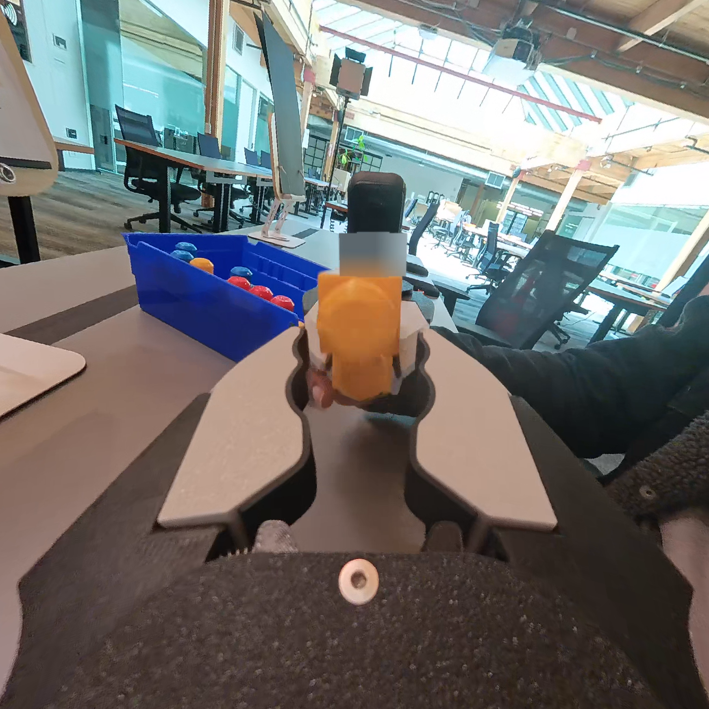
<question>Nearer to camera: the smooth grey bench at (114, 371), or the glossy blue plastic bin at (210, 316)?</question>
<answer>the smooth grey bench</answer>
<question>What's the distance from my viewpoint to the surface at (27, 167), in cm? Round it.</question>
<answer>29cm</answer>
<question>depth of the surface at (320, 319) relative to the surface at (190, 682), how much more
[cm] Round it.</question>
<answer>8cm</answer>
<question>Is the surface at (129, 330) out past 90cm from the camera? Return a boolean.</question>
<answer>false</answer>
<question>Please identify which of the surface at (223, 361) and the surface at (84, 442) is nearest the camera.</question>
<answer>the surface at (84, 442)</answer>
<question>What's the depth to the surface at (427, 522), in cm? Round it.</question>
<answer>7cm</answer>
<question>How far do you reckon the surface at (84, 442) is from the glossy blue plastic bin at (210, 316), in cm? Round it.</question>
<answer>18cm</answer>
